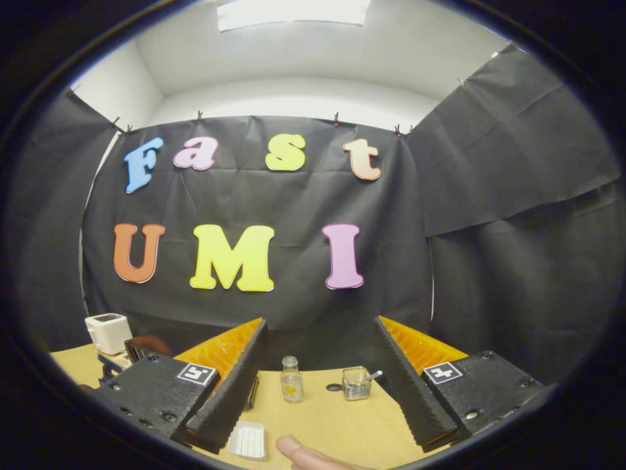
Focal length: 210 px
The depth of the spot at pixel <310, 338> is 76.9 cm.
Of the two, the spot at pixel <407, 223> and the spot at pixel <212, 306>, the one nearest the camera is the spot at pixel <212, 306>.
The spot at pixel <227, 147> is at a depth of 90.0 cm.
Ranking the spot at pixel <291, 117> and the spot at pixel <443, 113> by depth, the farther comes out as the spot at pixel <291, 117>.
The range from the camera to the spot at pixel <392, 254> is 89.1 cm.
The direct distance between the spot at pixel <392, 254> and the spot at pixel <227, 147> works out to 98.5 cm.
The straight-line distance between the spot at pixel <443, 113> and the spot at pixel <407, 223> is 70.0 cm.
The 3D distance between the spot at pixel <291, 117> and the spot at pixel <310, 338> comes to 125.1 cm.
